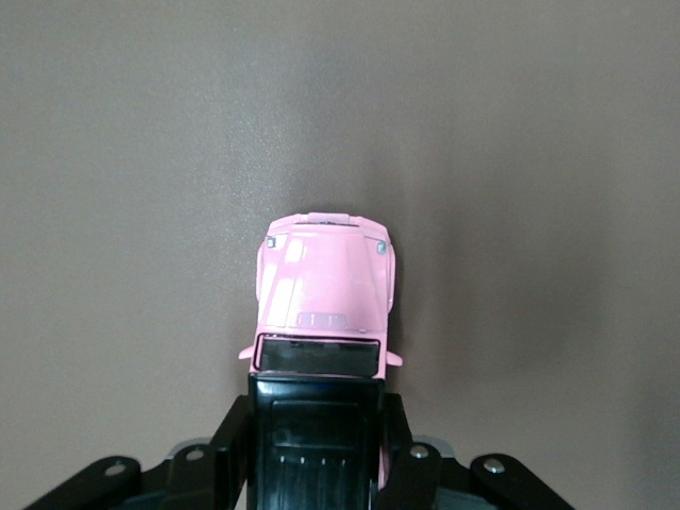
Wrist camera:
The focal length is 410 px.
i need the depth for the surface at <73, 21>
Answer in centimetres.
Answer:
16.1 cm.
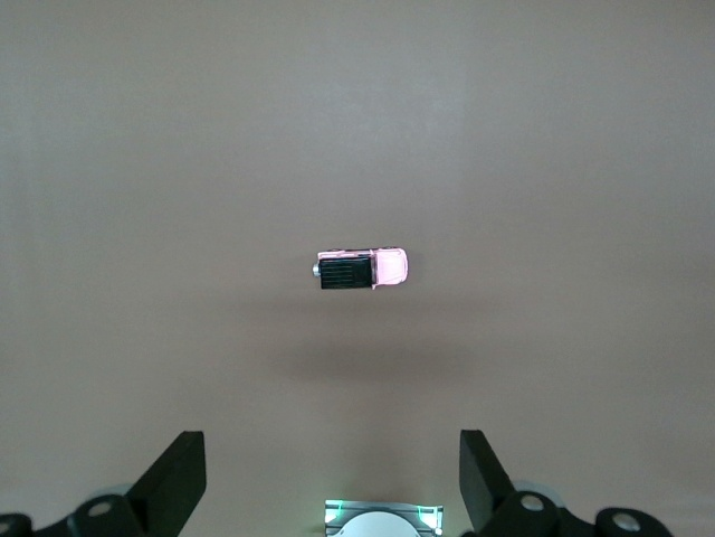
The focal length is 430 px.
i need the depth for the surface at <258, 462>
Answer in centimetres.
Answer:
70.2 cm.
